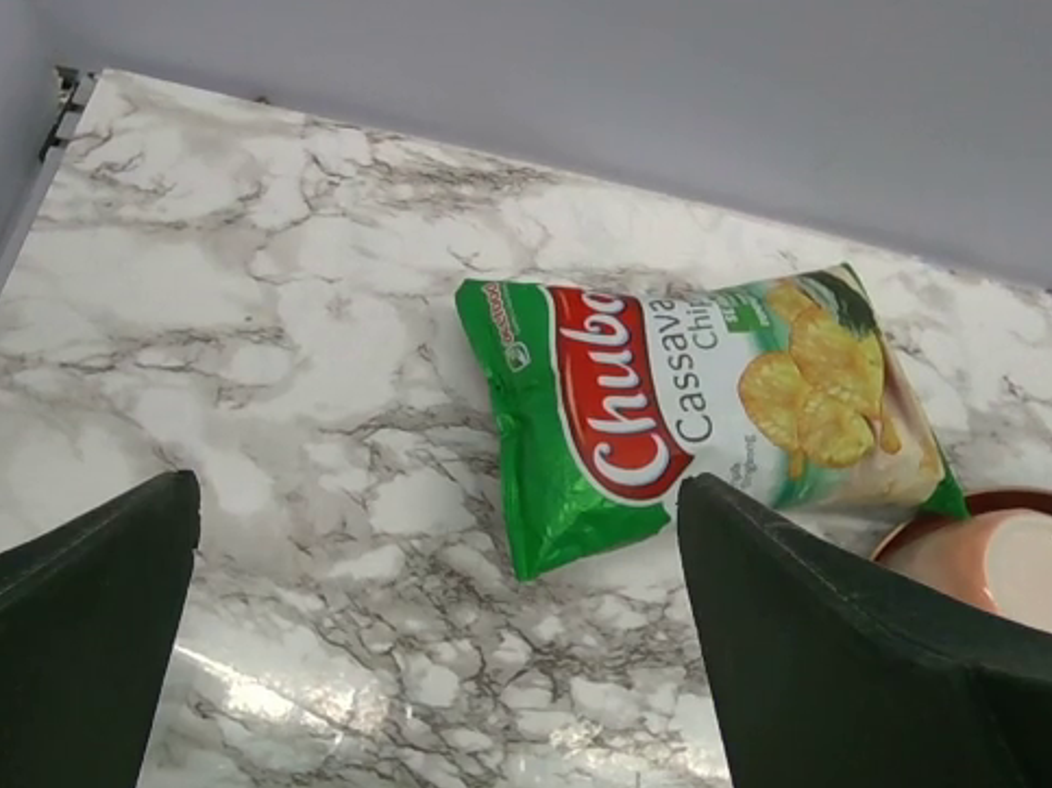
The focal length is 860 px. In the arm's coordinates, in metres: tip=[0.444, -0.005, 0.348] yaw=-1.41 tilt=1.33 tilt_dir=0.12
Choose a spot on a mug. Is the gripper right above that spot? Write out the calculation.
Mug: pixel (1020, 567)
Spot straight below the gripper: (351, 694)
Error right in the picture ≈ 0.323 m
Error up in the picture ≈ 0.055 m
Picture right, in the arm's axes = (cos(yaw), sin(yaw)) = (cos(-1.41), sin(-1.41)) = (0.160, -0.987)
Picture up, in the arm's axes = (-sin(yaw), cos(yaw)) = (0.987, 0.160)
Move = error right × picture right + error up × picture up = 0.323 × (0.160, -0.987) + 0.055 × (0.987, 0.160) = (0.106, -0.310) m
Goal = tip + move = (0.444, -0.005) + (0.106, -0.310) = (0.550, -0.315) m
Length of the move = √(0.106² + (-0.310)²) = 0.328 m
Lined up (within 0.02 m)? 0.328 ≥ 0.02, so no
